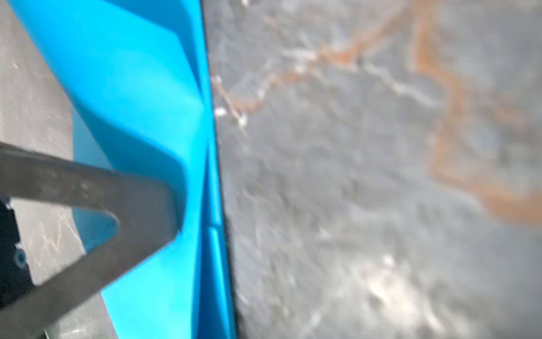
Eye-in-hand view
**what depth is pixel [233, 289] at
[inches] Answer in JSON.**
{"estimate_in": 3}

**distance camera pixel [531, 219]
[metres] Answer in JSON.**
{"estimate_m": 0.04}

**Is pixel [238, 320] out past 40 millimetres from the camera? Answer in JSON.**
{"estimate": true}

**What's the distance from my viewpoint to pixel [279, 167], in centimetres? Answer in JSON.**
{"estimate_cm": 7}

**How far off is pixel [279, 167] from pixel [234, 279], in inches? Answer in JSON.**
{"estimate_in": 1}

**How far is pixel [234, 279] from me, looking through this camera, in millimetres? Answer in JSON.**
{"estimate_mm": 83}

